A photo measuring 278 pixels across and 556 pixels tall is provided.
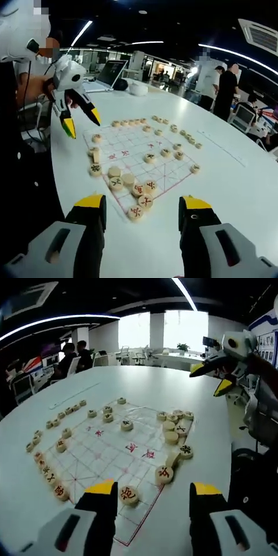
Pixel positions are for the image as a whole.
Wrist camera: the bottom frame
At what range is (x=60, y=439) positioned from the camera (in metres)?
0.241

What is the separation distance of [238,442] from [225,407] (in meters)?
0.137

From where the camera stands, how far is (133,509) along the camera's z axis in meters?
0.122

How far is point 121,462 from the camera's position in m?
0.188

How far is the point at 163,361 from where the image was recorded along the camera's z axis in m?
2.180

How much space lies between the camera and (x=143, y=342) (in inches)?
166.86

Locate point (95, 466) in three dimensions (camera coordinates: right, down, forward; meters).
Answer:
(-0.074, 0.081, 0.183)

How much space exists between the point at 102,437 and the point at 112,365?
411.5cm

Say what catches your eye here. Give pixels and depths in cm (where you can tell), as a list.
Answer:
- office chair (257, 413)
- white round table (188, 394): 40.9 cm
- printed paper chessboard (107, 452): 21.0 cm

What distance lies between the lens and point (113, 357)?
3.770 metres

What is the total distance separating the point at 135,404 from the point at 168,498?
271 millimetres

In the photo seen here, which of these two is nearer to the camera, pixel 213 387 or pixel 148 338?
pixel 213 387

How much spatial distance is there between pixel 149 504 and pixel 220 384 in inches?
9.74

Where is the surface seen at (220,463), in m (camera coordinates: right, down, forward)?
(0.139, 0.078, 0.164)

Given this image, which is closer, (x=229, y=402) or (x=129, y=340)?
(x=229, y=402)

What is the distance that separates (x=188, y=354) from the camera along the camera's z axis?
2.573 metres

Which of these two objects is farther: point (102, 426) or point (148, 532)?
point (102, 426)

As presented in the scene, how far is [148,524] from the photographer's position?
0.340ft
